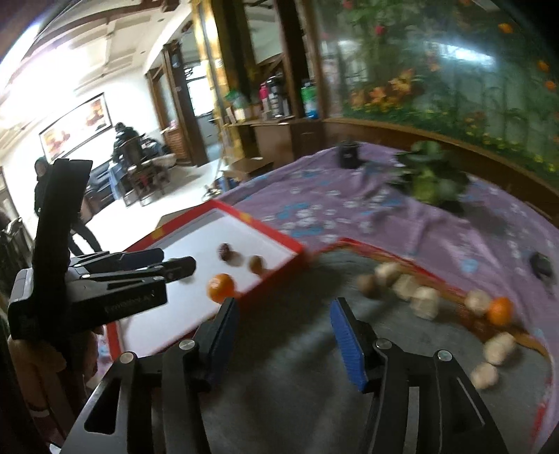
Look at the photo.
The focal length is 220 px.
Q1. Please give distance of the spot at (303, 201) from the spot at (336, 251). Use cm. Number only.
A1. 15.9

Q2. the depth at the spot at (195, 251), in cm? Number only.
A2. 32.5

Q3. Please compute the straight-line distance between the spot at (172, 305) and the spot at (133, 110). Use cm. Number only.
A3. 508.8

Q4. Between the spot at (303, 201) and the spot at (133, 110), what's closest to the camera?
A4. spot at (303, 201)

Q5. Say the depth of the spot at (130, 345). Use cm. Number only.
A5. 19.8

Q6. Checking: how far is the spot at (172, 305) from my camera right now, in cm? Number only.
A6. 24.2

